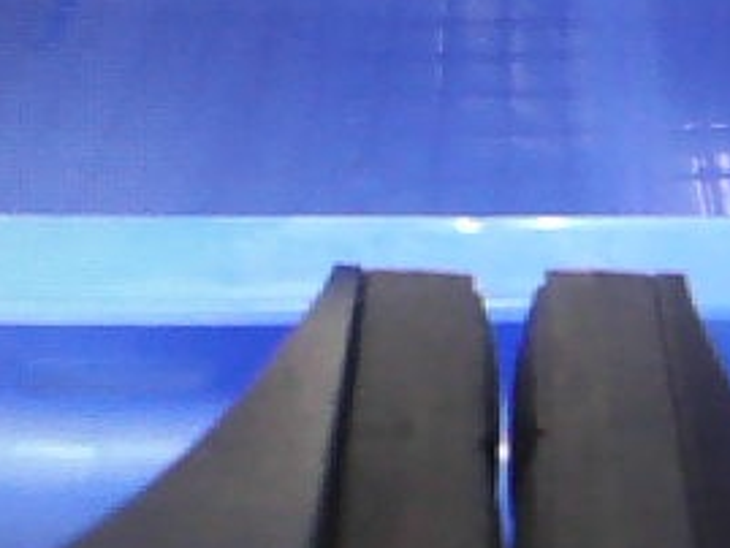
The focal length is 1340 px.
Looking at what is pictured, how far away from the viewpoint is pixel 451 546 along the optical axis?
0.284ft

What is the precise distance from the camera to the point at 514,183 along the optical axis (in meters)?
0.377

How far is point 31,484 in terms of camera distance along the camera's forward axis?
0.523ft

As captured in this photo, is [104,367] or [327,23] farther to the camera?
[327,23]

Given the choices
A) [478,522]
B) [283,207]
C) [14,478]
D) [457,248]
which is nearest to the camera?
[478,522]

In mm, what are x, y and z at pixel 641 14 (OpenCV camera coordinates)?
(96, -89, 454)

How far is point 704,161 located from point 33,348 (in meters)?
0.281

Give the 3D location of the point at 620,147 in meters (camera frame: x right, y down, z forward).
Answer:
(0.073, -0.036, 0.380)

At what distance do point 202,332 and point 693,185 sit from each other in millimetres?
267

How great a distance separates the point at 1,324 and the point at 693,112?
305 millimetres

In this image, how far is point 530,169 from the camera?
0.377 meters

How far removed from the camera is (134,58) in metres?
0.468

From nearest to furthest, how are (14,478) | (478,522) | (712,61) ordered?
(478,522)
(14,478)
(712,61)

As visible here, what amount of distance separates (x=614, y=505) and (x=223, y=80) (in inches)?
15.39

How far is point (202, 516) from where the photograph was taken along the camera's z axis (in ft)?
0.274

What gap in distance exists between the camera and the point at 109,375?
0.493ft

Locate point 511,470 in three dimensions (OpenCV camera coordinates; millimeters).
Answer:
(10, 13, 96)

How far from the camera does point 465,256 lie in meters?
0.135

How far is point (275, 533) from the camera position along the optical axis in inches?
3.20

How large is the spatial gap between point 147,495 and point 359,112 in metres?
0.359

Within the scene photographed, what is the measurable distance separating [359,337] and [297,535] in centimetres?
2.7

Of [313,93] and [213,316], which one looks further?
[313,93]

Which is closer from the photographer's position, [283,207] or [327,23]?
[283,207]
